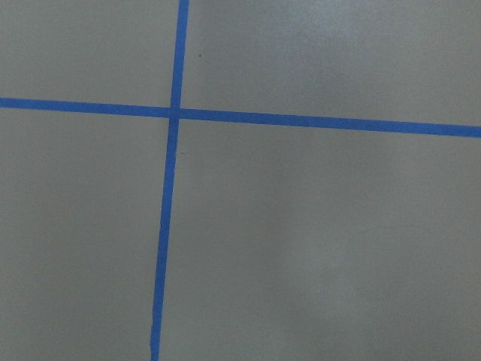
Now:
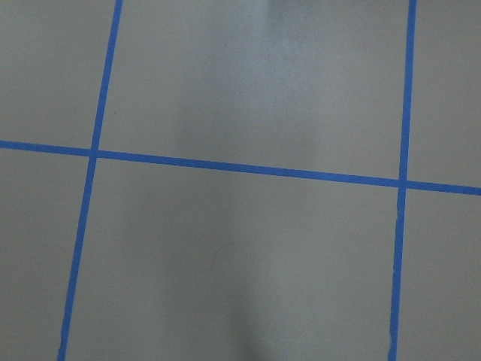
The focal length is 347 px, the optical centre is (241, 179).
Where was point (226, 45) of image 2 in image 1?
out of view
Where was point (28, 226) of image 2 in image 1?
[98, 212]
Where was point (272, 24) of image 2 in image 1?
out of view
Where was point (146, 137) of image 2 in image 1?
[245, 87]
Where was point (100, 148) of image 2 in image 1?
[182, 106]
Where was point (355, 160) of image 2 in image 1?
out of view
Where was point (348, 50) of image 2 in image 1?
out of view
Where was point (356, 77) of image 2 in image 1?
out of view
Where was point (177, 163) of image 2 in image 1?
[289, 122]
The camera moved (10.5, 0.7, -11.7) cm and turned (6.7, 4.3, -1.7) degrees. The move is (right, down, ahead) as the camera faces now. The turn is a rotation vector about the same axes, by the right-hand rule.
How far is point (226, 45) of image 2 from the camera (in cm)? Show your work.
Match in image 1: out of view, so can't triangulate
Depth ≈ 46.6 cm
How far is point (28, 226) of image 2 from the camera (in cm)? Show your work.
Match in image 1: (98, 212)
Lens distortion: small
Corrected for the turn = (98, 212) rotated by (-6.7, -4.3, 1.7) degrees = (62, 251)
Disparity in x = 62 − 28 = 34 px
Pixels from centre = 62 − 241 = -179 px
Depth = (focal length × move right − pixels from centre × move ahead) / disparity = (347 × 10.5 − (-179) × (-11.7)) / 34 = (3643.5 − 2094.3) / 34 = 1549.2 / 34 = 45.6 cm
